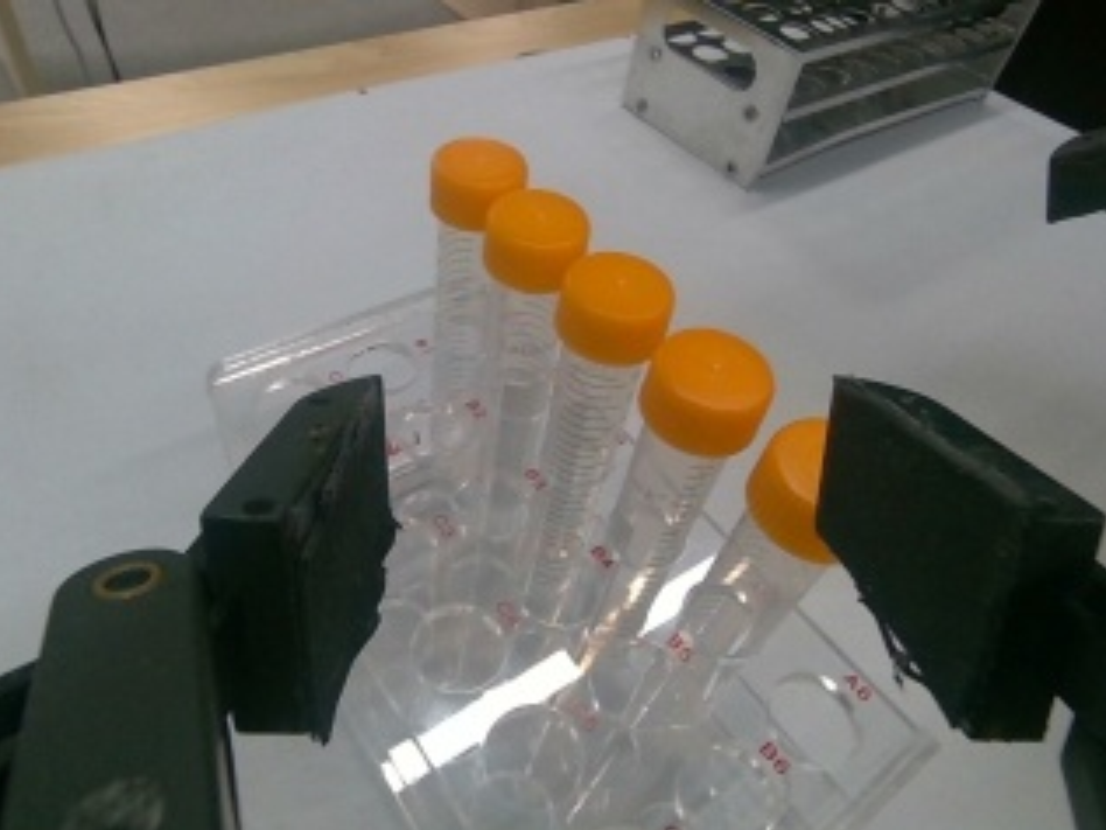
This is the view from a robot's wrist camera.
Input: depth from camera for the orange cap at column 712, row 379
Report lengths in inches. A rough figure will do.
Output: 5
Input: Does the orange cap at column 712, row 379 fit in 2 inches of space side to side? Reply YES or NO.
Output: YES
